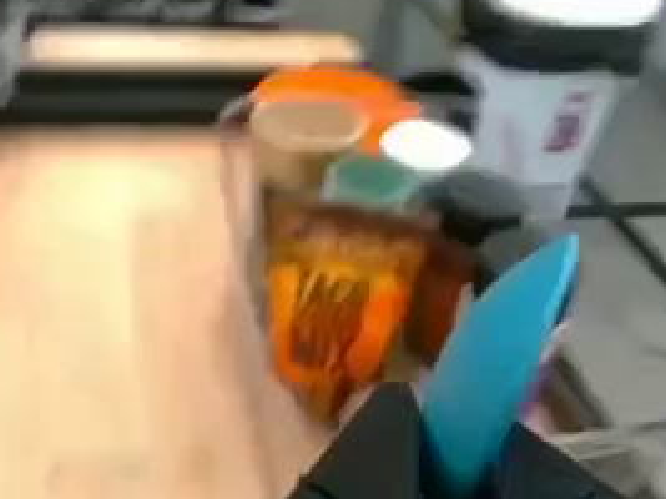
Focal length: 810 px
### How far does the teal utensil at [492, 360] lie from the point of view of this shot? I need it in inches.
It's roughly 3.4 in from the lens.

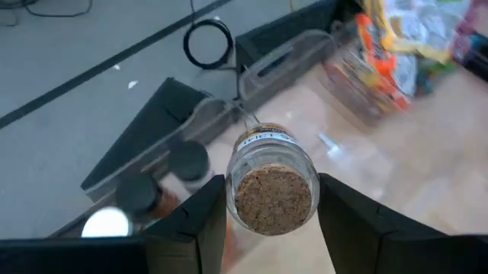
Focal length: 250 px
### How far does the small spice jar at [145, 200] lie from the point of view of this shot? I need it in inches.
It's roughly 10.1 in from the lens.

